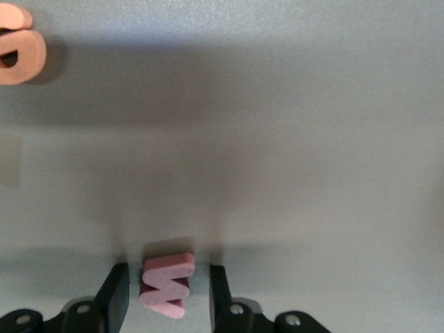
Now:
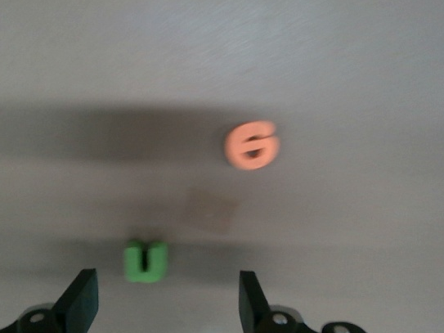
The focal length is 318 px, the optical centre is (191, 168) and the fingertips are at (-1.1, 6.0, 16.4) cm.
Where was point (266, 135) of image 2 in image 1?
[16, 28]
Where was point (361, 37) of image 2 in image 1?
out of view
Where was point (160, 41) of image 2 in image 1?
out of view
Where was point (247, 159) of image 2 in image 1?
[3, 67]
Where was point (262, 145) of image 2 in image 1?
[14, 43]
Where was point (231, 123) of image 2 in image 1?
out of view
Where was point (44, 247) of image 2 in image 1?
out of view
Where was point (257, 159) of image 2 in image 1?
[19, 68]
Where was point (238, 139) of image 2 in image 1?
out of view
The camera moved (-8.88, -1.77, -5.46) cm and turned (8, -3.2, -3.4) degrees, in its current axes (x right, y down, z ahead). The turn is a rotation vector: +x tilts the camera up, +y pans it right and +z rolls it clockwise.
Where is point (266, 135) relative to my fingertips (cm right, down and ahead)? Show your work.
Same point in image 1: (16, 28)
Lens distortion: small
Without the rotation = (16, 28) rotated by (-8, 3.2, 3.4) degrees = (53, 73)
Disparity in x = 53 − 266 = -213 px
Pixels from centre = 53 − 191 = -138 px
Depth = (focal length × move right − pixels from centre × move ahead) ÷ disparity = (318 × (-8.88) − (-138) × (-5.46)) ÷ (-213) = (-2823.84 − 753.48) ÷ (-213) = -3577.32 ÷ (-213) = 16.8 cm
Right of the camera = (x − centre x) × depth ÷ focal length = (266 − 191) × 16.8 ÷ 318 = 4.0 cm
Down from the camera = (y − centre y) × depth ÷ focal length = (135 − 168) × 16.8 ÷ 318 = -1.7 cm
Offset = (right, down, depth) − fingertips = (4.0, -1.7, 16.8) − (-1.1, 6.0, 16.4) = (5.1, -7.7, 0.4) cm
Between the fingers? no
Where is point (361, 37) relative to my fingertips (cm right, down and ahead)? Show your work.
Same point in image 1: out of view, so can't triangulate
Estimated depth ≈ 16.3 cm
Right of the camera = (x − centre x) × depth ÷ focal length = (361 − 191) × 16.3 ÷ 318 = 8.7 cm
Down from the camera = (y − centre y) × depth ÷ focal length = (37 − 168) × 16.3 ÷ 318 = -6.7 cm
Offset = (right, down, depth) − fingertips = (8.7, -6.7, 16.3) − (-1.1, 6.0, 16.4) = (9.8, -12.7, -0.1) cm
Between the fingers? no
